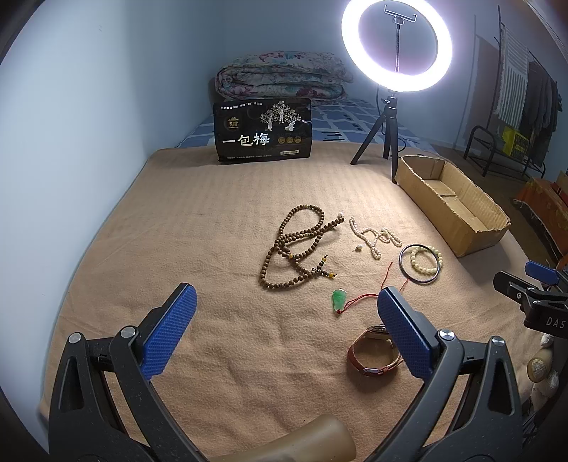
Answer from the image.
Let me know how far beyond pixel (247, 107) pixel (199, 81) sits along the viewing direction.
37.5 cm
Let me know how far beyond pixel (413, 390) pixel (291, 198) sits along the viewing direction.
25.0 cm
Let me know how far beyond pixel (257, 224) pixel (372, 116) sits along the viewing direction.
65.6 cm
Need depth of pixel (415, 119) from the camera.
152.9 cm
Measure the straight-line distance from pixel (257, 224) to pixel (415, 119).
192.5 cm
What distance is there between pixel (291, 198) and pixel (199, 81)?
86.9 cm
